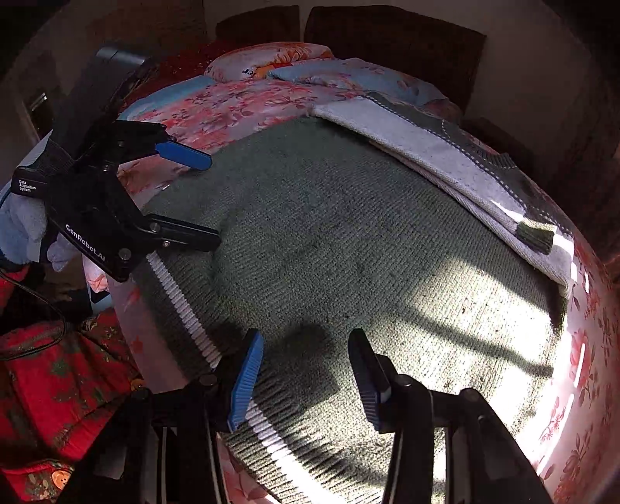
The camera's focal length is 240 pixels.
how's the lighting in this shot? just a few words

dim room with bright sunlit patches

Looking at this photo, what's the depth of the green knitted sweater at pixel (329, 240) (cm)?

17.6

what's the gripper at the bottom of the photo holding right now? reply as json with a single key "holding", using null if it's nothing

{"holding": null}

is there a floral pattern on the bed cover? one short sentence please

yes, the bed cover has a floral pattern.

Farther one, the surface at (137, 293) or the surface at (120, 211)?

surface at (137, 293)

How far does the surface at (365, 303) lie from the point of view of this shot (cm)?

15.3

